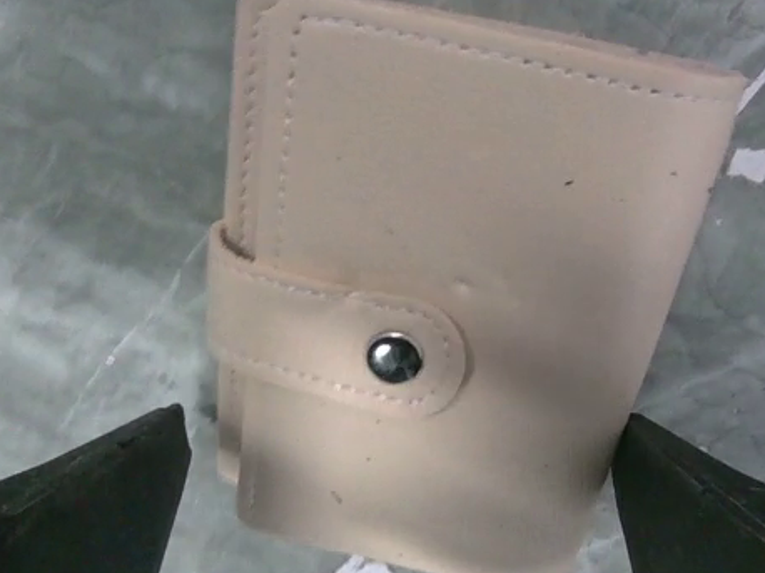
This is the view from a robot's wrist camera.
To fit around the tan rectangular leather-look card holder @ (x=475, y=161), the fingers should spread 8 cm.
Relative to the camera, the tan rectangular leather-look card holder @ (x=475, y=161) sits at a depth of 11 cm.
